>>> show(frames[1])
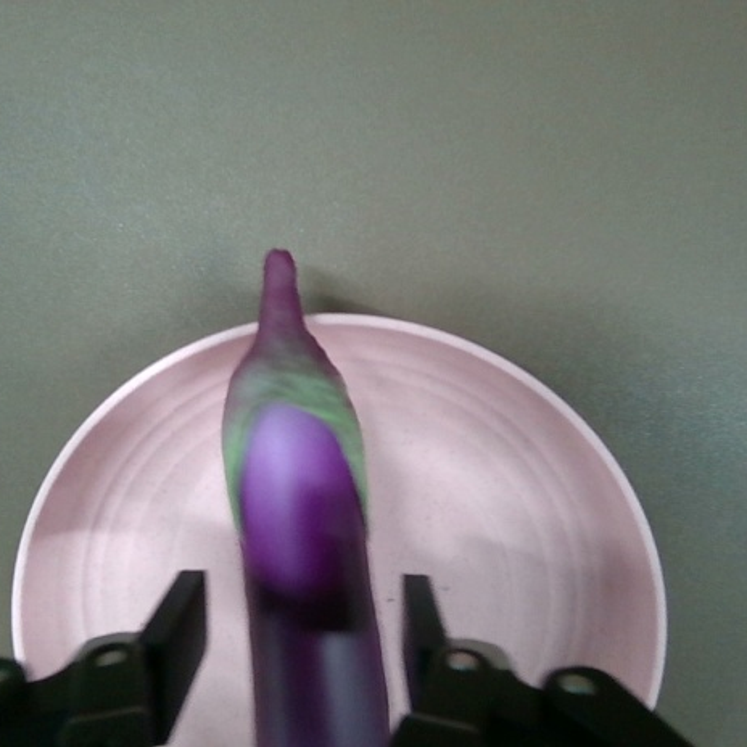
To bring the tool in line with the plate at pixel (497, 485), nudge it right.
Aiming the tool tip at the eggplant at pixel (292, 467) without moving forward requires 0.1 centimeters to the left and 4.8 centimeters up.
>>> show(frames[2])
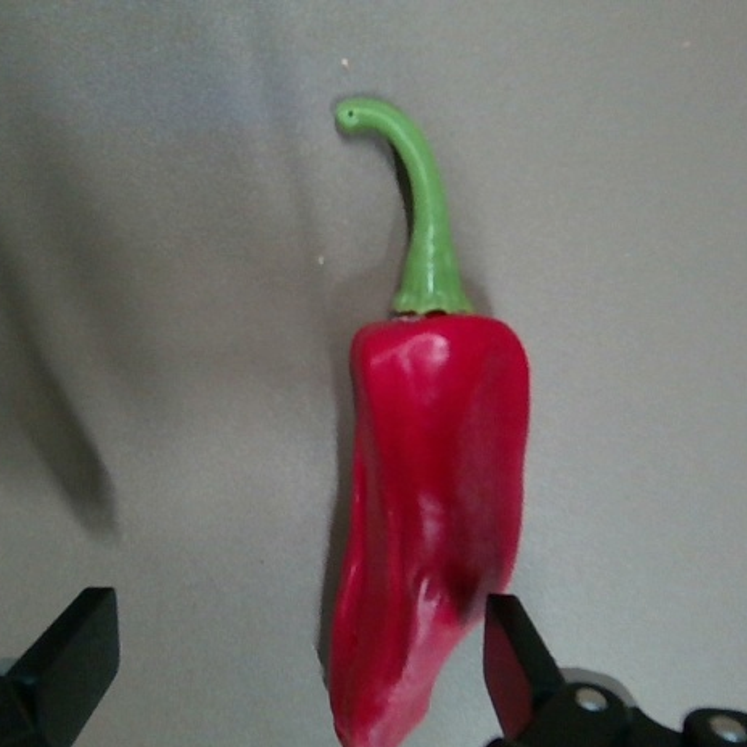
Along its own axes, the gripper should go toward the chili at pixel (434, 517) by 3.1 centimeters to the right and 3.6 centimeters up.
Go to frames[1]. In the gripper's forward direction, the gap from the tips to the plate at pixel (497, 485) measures 4.1 centimeters.
